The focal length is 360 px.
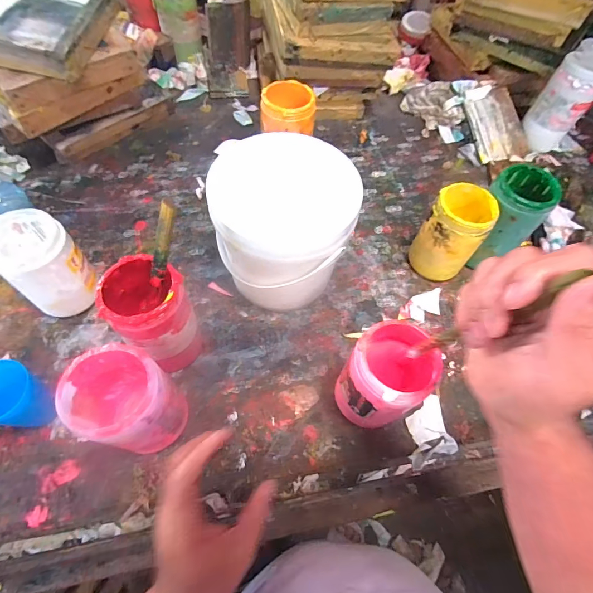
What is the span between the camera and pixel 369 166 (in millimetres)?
789

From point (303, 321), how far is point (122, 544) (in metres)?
0.368

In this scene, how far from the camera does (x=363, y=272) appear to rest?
2.099 feet

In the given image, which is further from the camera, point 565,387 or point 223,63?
point 223,63

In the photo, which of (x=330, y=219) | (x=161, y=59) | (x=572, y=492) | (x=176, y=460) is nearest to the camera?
(x=572, y=492)

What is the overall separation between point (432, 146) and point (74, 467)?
91.3 cm

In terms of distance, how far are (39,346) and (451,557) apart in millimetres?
1460

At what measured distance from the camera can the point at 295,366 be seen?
54.6cm

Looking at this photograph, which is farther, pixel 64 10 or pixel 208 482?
pixel 64 10

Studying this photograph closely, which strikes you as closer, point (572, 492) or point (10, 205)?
point (572, 492)

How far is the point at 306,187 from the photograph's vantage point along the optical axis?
1.575 feet

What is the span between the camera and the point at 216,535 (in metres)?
0.323

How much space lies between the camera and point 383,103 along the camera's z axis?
91.0cm

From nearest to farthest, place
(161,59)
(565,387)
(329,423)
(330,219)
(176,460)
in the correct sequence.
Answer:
1. (565,387)
2. (176,460)
3. (330,219)
4. (329,423)
5. (161,59)

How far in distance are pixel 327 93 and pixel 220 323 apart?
0.610 meters

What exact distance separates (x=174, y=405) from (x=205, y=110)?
0.733 metres

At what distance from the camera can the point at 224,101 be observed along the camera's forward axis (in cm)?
88.3

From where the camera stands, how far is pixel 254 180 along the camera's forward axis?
1.553 ft

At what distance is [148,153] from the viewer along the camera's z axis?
767mm

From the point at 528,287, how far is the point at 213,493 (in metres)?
0.446

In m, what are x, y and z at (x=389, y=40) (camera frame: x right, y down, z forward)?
(0.193, -0.533, 0.744)

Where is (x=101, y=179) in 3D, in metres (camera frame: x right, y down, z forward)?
(-0.395, -0.237, 0.725)

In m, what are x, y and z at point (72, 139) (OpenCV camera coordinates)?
(-0.451, -0.316, 0.717)
